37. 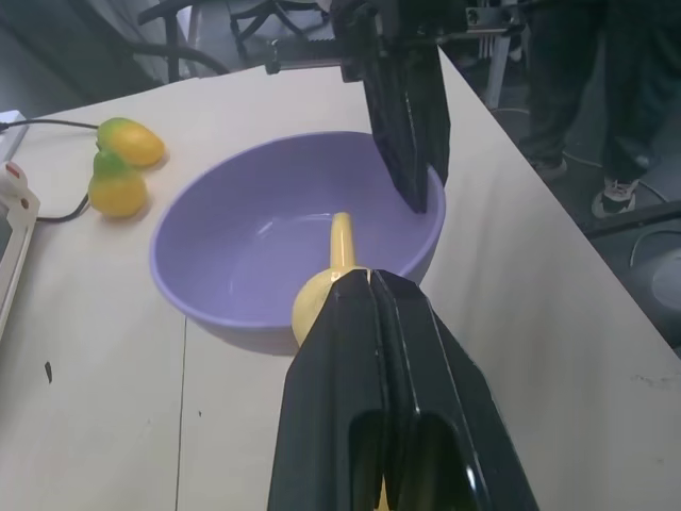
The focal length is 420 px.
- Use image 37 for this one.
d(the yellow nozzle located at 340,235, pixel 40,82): 100.9cm
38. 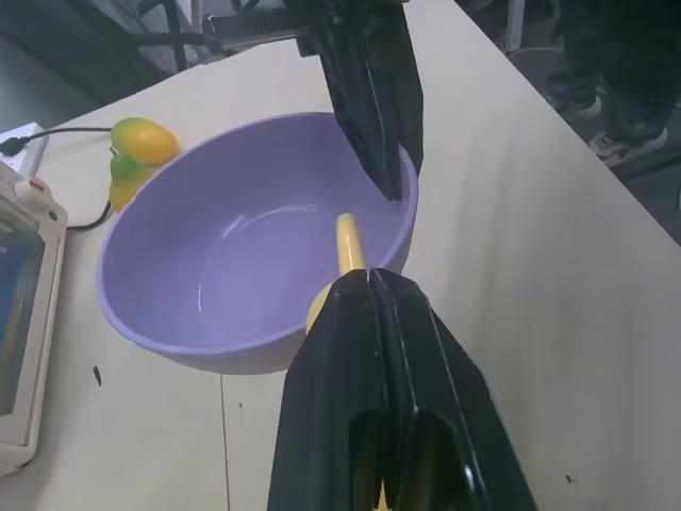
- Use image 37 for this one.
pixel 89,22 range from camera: 95.6cm
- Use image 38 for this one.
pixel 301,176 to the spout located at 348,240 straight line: 9.3cm
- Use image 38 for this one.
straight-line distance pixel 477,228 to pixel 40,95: 95.7cm
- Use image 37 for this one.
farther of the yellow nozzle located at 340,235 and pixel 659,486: pixel 659,486
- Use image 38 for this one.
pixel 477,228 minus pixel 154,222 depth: 14.7cm
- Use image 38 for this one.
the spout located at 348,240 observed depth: 12.7cm
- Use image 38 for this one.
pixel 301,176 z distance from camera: 21.0cm
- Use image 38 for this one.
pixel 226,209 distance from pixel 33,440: 28.2cm
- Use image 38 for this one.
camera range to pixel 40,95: 86.8cm
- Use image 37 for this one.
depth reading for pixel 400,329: 6.7cm
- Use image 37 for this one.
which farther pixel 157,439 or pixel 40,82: pixel 40,82
